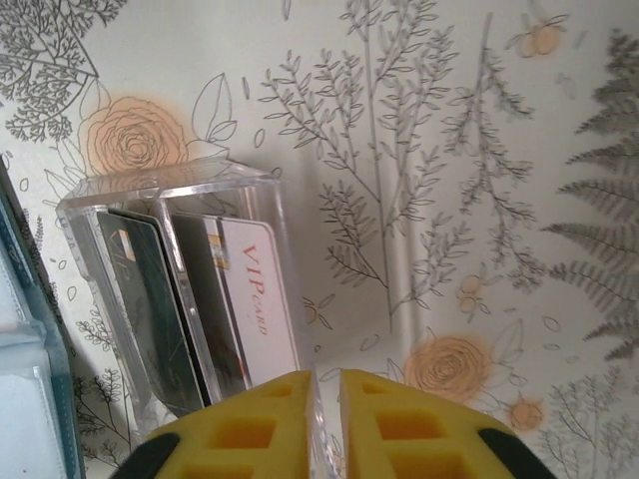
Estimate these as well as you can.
depth to the spot at pixel <376, 65> (inches): 5.8
depth to the spot at pixel <247, 205> (inches): 6.2
depth to the spot at pixel <448, 428> (inches): 2.5
depth to the spot at pixel <606, 126> (inches): 6.4
